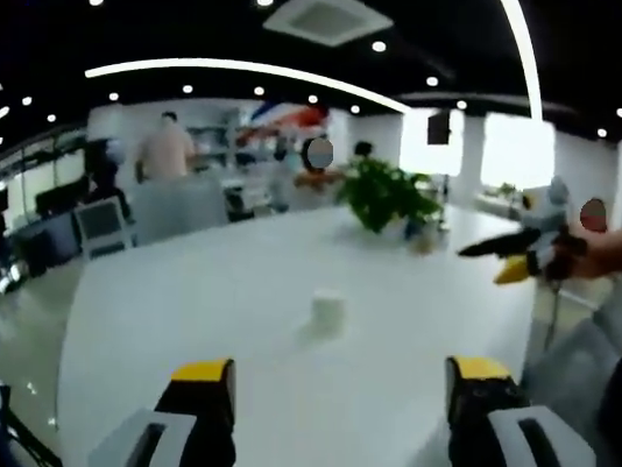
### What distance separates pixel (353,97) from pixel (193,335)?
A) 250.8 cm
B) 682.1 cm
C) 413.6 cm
B

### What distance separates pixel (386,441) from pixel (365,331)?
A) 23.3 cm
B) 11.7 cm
A

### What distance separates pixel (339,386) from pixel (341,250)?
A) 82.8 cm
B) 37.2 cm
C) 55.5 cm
C

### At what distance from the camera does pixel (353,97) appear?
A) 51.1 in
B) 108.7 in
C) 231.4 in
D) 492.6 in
C

